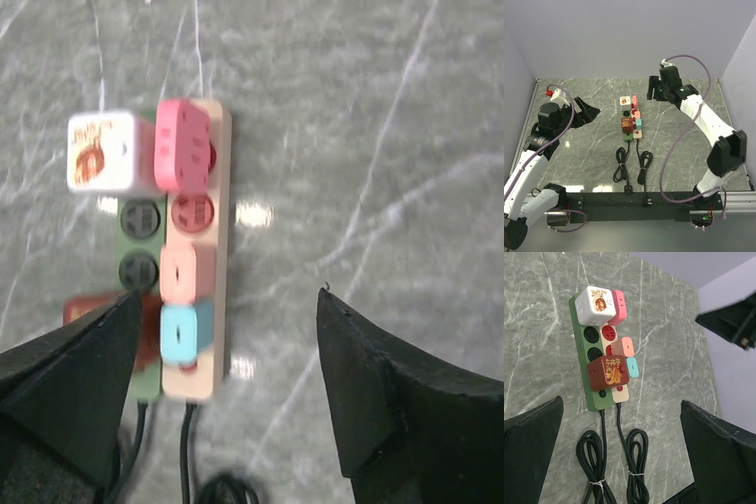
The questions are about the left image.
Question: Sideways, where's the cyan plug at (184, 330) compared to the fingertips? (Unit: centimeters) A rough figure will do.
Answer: Left 4 cm.

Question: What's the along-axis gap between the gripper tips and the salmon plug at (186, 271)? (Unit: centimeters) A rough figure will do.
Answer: 10 cm.

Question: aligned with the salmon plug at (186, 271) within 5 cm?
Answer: No.

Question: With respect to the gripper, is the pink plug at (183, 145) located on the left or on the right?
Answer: Left.

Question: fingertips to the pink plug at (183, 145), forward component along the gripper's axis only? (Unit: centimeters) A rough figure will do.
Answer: 16 cm.

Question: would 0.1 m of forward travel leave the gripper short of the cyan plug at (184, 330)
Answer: No.

